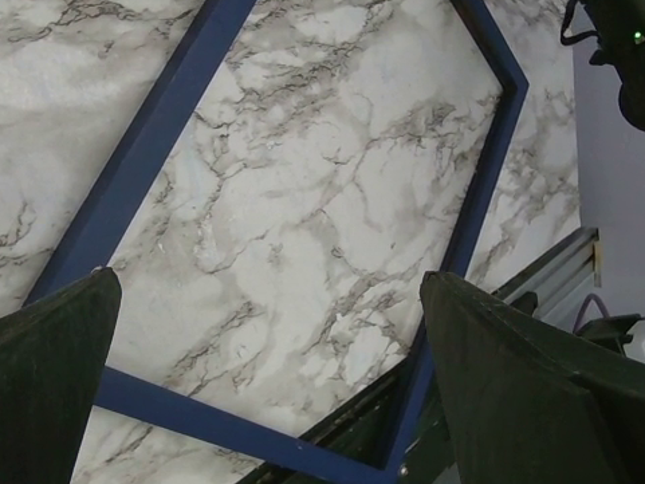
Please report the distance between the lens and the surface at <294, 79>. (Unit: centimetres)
36 cm, roughly.

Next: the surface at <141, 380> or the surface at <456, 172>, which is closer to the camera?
Looks like the surface at <141, 380>.

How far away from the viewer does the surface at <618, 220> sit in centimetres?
It's about 76 cm away.

